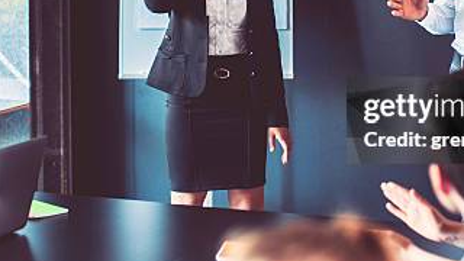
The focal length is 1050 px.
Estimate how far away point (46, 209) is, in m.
2.893
